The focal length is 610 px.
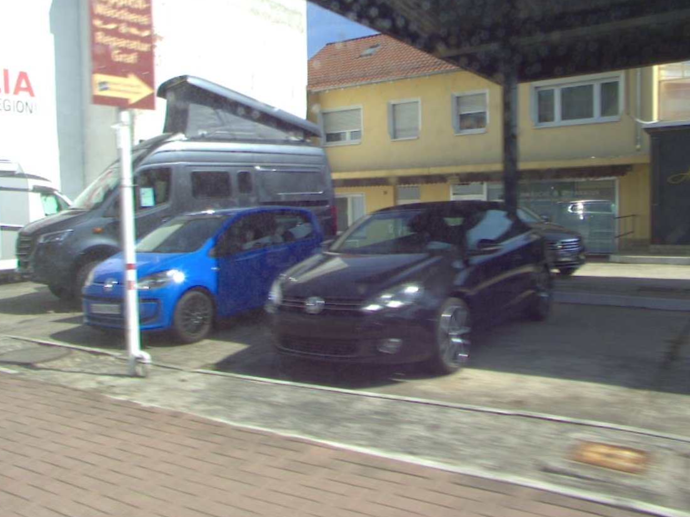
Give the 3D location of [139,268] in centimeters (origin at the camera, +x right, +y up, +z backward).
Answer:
(-239, -11, -714)

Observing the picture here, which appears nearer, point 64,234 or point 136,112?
point 64,234

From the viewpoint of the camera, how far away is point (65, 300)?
7305mm

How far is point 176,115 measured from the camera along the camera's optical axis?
448 inches

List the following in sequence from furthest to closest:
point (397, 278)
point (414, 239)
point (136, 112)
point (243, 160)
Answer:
point (136, 112), point (243, 160), point (414, 239), point (397, 278)

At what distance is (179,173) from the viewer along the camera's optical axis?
438 inches

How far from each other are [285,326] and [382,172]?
16173mm

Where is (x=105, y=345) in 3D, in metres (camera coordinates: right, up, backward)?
(-2.74, -0.95, -7.04)

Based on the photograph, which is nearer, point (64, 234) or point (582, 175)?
point (64, 234)

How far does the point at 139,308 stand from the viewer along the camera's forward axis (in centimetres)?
705

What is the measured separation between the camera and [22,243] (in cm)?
980

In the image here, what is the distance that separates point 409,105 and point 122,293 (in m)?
16.0

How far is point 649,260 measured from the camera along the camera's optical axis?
538 inches

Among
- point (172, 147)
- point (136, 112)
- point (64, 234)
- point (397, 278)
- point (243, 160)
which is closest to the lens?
point (397, 278)

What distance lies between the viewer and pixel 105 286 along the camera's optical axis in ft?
23.4

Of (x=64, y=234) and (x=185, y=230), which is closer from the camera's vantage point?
(x=185, y=230)

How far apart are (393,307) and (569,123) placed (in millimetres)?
15185

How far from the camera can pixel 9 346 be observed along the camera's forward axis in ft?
21.9

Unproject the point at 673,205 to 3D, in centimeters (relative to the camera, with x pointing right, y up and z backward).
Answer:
(748, 117, -1400)

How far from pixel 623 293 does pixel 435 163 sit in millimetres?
12848

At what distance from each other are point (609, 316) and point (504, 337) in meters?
1.81

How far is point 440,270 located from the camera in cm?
640

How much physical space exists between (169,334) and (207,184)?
4.61m
